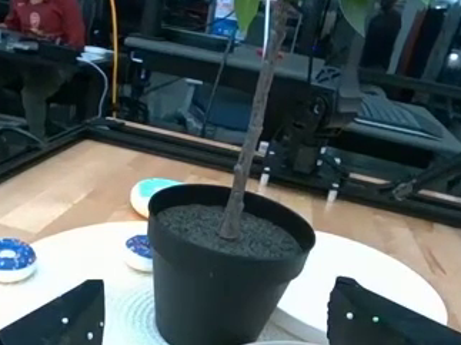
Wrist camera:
[request] Which way must the camera pan, right or left, for the blue-iced donut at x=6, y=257 to leave the frame without ever passing the middle?
[reply] Right.
[request] For a person standing where the camera is and facing the same way, which hand, right or left, is nearer to the blue-iced donut?
[reply] Left.
